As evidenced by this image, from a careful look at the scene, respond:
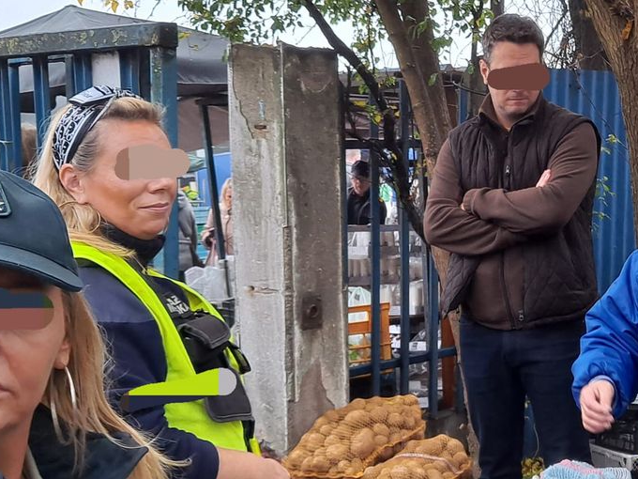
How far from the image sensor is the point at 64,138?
1.98m

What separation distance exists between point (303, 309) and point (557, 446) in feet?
5.17

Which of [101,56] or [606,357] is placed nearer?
[606,357]

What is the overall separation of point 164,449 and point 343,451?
8.32 ft

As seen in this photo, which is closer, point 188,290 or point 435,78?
point 188,290

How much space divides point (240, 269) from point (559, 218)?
1867 mm

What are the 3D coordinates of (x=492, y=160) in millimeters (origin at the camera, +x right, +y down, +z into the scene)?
(709, -324, 3486)

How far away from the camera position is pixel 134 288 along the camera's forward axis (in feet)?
5.87

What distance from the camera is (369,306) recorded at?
4930 millimetres

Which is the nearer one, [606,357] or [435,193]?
[606,357]

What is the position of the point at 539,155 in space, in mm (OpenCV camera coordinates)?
(882, -335, 3388)

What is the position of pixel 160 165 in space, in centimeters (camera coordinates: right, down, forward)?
(-35, -16, 195)

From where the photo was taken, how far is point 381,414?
440cm

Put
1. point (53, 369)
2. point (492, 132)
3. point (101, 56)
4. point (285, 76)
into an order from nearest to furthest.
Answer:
point (53, 369)
point (101, 56)
point (492, 132)
point (285, 76)

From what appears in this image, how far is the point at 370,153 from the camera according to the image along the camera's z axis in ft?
15.9

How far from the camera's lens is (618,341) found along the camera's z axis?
242cm

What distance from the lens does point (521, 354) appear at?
3.26 metres

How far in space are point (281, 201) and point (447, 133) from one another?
941 mm

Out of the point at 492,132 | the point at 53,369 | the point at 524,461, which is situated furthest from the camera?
the point at 524,461

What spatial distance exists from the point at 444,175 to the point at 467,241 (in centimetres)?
36

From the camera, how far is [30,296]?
112 centimetres

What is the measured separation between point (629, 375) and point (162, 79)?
1.67m

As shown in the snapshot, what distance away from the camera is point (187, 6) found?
5.30 meters
